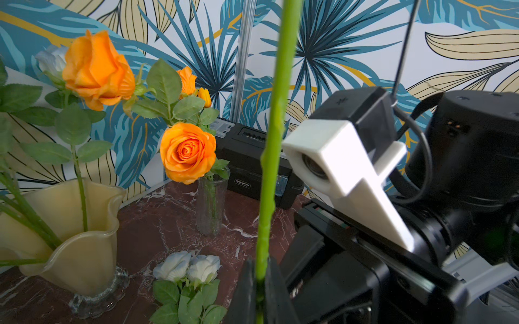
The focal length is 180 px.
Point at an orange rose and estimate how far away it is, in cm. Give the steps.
Position in the image: (187, 152)
Edges: (179, 181), (195, 125)
Span in the image = √((195 − 179)² + (181 − 125)²) = 58 px
Actual span ≈ 7.0 cm
Depth = focal length × actual span / span in the image = 180 × 7.0 / 58 = 21.7 cm
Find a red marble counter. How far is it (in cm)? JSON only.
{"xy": [157, 224], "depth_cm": 52.0}
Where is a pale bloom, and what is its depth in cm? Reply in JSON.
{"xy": [52, 60], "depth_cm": 28.1}
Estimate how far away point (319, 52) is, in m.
0.60
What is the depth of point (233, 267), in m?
0.47
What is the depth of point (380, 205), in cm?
9.0
